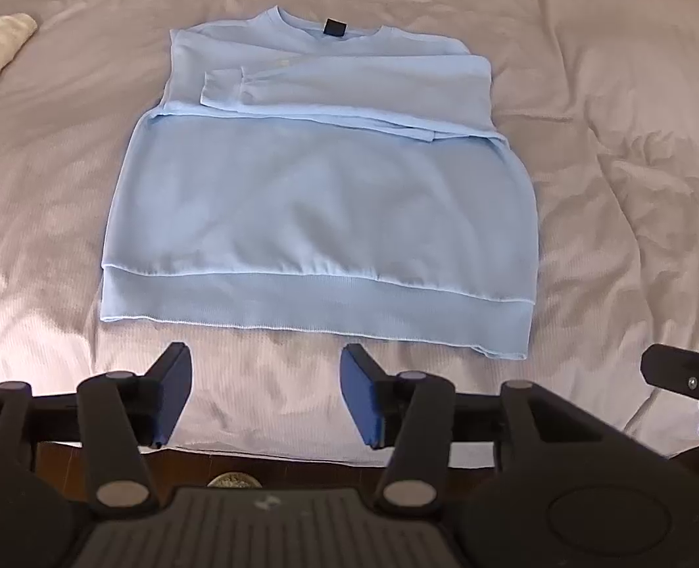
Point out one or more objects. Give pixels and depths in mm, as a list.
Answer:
- light blue sweatshirt (312,183): 508 mm

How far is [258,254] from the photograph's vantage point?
1.497 feet

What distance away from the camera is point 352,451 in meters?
0.528

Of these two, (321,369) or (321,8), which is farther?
(321,8)

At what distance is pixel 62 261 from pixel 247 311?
0.660 feet

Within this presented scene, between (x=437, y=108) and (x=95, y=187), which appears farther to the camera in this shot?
(x=437, y=108)

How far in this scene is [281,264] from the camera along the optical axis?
45.4 centimetres

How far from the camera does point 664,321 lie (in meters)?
0.497

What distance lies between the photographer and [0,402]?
78 mm

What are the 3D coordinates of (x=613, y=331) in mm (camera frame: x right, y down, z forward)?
(291, 57, 483)

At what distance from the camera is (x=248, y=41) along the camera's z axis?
2.141ft

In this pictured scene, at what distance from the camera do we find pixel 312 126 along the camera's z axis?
0.559 meters

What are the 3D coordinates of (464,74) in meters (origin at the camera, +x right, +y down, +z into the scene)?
(0.179, -0.301, 0.667)

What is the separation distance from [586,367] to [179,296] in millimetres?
416

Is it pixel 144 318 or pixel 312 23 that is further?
pixel 312 23

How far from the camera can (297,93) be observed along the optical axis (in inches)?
23.40

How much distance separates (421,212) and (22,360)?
443 millimetres

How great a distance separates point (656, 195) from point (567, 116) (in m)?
0.183
